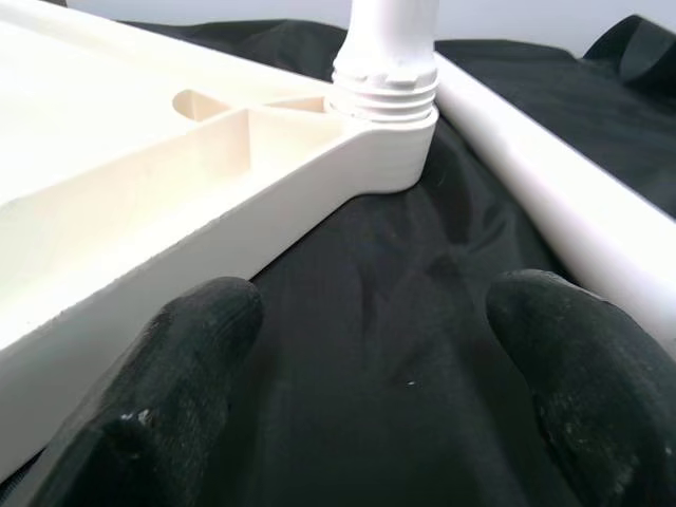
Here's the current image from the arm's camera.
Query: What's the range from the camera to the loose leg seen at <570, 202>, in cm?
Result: roughly 17.3 cm
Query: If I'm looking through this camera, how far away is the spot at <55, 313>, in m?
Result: roughly 0.089 m
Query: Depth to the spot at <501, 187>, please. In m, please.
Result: roughly 0.220 m
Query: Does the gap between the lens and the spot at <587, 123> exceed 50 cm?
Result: no
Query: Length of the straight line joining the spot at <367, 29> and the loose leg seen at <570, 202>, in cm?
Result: roughly 11.2 cm
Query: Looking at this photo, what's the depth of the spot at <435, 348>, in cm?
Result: roughly 14.1 cm
